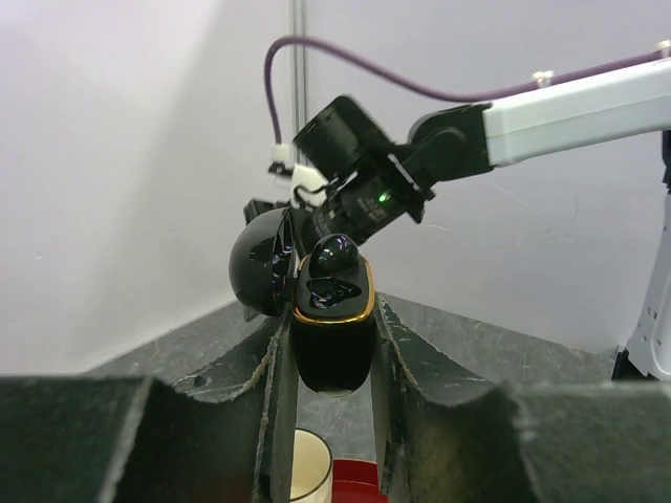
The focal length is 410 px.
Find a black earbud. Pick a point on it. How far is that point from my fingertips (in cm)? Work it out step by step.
Where the fingertips would meet: pixel (336, 304), depth ~ 14.9 cm
Black earbud: pixel (333, 256), depth ~ 12.5 cm
Ahead = object depth - fingertip depth = 12.5 - 14.9 = -2.4 cm
Right of the fingertips ~ -0.1 cm
Down from the fingertips ~ -1.8 cm
Distance = sqrt(ahead**2 + right**2 + down**2) = sqrt((-2.4)**2 + (-0.1)**2 + (-1.8)**2) = 3.0 cm
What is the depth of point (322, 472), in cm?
39.3
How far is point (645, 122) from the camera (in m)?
0.326
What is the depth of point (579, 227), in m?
0.719
